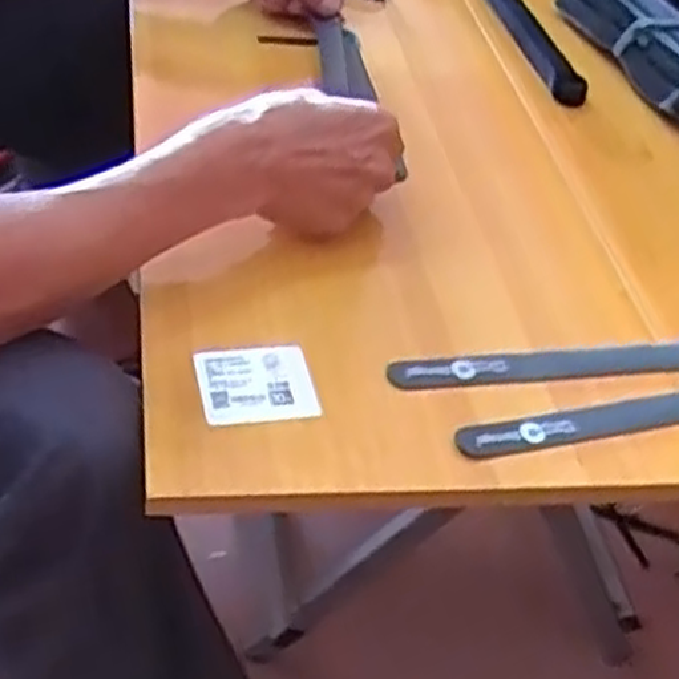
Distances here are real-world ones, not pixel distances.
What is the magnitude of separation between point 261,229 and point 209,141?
9.1 cm

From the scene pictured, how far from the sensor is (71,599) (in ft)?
1.807

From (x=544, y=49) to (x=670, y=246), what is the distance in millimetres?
213

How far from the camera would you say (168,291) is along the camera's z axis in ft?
2.005

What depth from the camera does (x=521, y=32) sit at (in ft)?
2.878

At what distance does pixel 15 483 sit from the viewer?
496 millimetres

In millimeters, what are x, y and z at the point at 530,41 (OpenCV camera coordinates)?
(162, -251, 868)

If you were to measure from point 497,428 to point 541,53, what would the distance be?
41.6cm

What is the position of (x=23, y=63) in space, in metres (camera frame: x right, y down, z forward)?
(-0.301, -0.263, 0.952)

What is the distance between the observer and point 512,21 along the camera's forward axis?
0.887m

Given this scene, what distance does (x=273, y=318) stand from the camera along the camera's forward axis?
0.596 meters

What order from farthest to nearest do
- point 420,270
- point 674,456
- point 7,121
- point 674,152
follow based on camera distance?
1. point 7,121
2. point 674,152
3. point 420,270
4. point 674,456

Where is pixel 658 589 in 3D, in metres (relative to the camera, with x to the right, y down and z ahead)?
(0.338, 0.264, 1.165)

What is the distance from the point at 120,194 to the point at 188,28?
0.438 meters

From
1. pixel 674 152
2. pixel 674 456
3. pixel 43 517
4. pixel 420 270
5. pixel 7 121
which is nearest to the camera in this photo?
pixel 43 517

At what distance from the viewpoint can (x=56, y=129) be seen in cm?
108.0

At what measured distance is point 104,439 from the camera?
50.6 cm

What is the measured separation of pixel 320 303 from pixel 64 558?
0.205 m

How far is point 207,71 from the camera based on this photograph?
91.0 cm

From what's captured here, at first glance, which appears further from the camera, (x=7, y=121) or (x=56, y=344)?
(x=7, y=121)

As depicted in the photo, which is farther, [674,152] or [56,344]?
[674,152]

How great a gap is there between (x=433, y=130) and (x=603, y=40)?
18.3cm

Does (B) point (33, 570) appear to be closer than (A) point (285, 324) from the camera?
Yes
